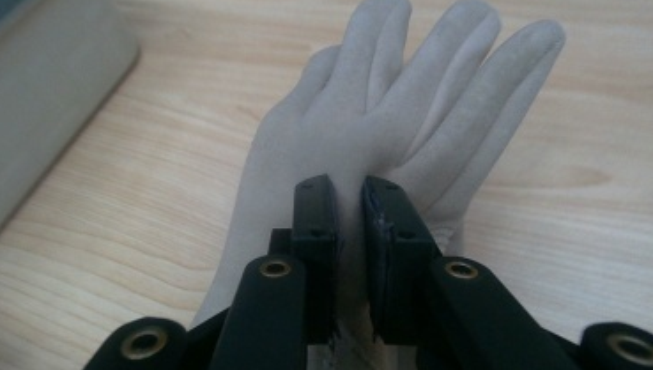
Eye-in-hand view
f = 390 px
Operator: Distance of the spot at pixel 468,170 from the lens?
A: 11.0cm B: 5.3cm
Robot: A
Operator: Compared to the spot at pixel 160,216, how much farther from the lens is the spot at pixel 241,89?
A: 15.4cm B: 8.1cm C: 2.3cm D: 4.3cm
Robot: D
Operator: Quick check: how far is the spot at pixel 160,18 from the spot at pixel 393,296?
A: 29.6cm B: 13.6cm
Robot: A
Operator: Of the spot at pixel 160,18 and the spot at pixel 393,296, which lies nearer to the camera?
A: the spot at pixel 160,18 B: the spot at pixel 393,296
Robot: B
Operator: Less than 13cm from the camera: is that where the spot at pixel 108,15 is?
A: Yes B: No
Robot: B
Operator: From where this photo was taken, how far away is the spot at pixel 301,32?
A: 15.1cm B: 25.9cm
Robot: B
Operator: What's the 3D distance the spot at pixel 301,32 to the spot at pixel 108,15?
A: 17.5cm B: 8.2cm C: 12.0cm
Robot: C
